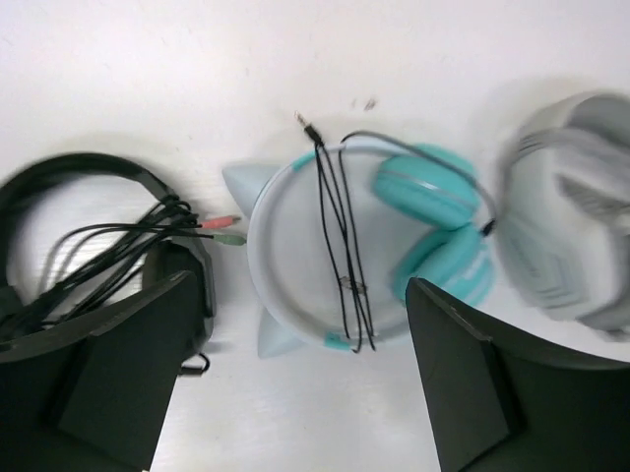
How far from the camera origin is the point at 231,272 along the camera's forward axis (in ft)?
1.113

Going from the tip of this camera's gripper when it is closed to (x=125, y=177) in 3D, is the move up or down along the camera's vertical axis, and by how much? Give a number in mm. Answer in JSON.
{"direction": "up", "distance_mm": 63}

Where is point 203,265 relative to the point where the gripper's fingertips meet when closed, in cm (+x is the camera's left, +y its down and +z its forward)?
(7.7, 0.3, 13.8)

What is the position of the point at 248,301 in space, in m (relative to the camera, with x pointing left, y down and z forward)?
(0.059, 0.055, 0.342)

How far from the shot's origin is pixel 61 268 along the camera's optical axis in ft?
1.027

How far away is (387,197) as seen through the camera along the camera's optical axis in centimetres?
31.0

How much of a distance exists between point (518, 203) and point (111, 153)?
0.344 meters

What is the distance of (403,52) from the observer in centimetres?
36.1

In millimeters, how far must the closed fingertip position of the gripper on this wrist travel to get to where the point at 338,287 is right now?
210

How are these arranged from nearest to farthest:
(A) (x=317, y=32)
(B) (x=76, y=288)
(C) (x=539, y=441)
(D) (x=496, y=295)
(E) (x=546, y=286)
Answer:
(C) (x=539, y=441) < (B) (x=76, y=288) < (E) (x=546, y=286) < (A) (x=317, y=32) < (D) (x=496, y=295)

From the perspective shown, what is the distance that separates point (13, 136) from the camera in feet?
1.010

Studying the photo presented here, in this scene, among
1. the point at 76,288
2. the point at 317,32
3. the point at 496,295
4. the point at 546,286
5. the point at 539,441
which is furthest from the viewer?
the point at 496,295

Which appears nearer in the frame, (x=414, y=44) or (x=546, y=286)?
(x=546, y=286)

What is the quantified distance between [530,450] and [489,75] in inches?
15.37

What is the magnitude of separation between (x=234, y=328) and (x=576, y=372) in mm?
313

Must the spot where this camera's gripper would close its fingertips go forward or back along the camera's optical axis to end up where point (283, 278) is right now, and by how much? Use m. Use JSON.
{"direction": "forward", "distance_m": 0.198}

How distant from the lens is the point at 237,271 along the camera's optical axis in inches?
13.39

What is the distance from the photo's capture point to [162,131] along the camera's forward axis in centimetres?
32.7

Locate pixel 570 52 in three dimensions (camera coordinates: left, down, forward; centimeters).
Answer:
(-26.1, -19.1, 39.0)

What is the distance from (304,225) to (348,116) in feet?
0.355

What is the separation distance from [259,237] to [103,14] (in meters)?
0.225

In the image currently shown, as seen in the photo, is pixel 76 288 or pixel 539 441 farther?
pixel 76 288

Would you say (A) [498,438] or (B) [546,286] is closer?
(A) [498,438]

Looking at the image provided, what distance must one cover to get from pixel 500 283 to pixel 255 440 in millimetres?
277

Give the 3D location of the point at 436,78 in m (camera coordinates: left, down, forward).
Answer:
(-0.116, -0.154, 0.367)

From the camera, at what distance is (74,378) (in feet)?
0.251

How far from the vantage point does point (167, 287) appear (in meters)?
0.124
